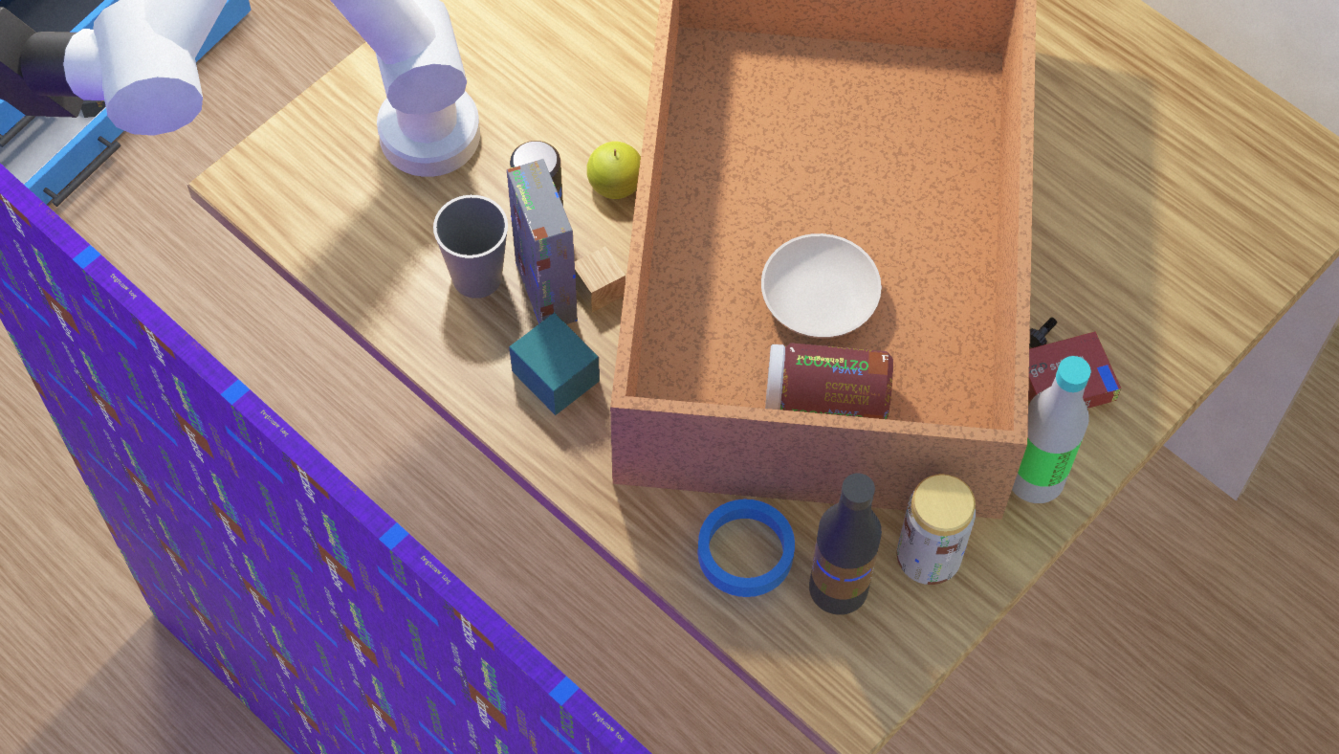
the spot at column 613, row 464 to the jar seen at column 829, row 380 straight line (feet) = 0.8
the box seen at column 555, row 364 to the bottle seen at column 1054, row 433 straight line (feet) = 1.7
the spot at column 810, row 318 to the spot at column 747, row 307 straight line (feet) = 0.2
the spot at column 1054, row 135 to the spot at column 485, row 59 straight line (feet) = 2.1
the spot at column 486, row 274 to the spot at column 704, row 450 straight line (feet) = 1.1
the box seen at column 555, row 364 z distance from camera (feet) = 7.4
